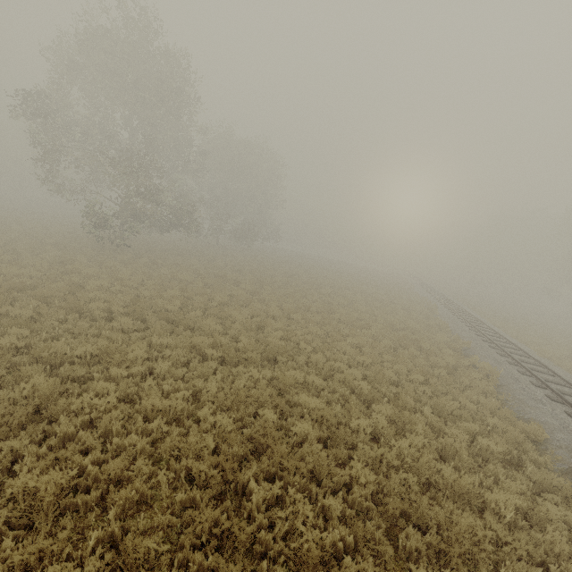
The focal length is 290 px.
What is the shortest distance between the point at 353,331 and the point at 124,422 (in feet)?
36.5

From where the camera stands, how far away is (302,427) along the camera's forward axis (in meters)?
6.85

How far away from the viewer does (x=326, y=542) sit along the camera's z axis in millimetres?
4676

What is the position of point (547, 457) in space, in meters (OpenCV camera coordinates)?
(7.17, 4.69, 7.84)

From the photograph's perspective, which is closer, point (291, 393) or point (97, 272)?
point (291, 393)

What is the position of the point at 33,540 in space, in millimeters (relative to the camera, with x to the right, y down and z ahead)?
(-3369, 3393, 3816)

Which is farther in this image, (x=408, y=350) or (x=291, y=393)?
(x=408, y=350)

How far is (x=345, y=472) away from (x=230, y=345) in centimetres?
586

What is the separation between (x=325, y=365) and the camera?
33.8 ft

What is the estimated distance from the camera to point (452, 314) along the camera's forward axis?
25312 mm

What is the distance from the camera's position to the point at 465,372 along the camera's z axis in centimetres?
1307

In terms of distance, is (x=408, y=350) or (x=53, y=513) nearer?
(x=53, y=513)

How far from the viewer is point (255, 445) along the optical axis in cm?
668

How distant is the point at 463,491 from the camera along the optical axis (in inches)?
235

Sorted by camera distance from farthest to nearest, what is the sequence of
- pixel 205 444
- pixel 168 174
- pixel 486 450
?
pixel 168 174, pixel 486 450, pixel 205 444

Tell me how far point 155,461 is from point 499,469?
805 centimetres

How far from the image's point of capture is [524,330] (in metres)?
25.6

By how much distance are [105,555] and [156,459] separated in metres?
2.11

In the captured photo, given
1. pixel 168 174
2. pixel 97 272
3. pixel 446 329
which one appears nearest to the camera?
pixel 97 272
